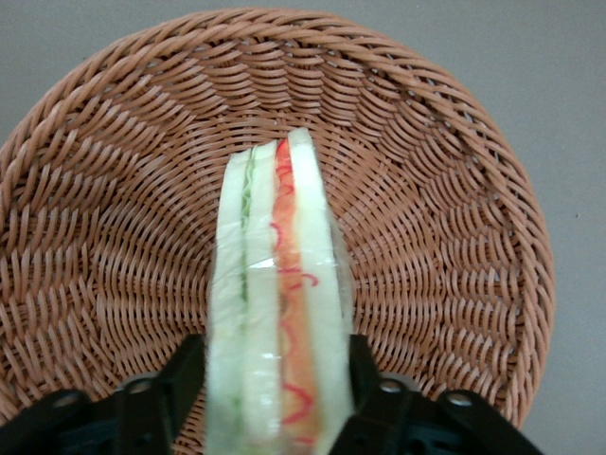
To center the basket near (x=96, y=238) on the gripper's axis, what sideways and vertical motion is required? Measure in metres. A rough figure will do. 0.12 to the left, 0.04 up
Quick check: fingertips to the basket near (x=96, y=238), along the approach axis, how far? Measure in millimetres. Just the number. 67
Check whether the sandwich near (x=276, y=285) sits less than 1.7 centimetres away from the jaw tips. no
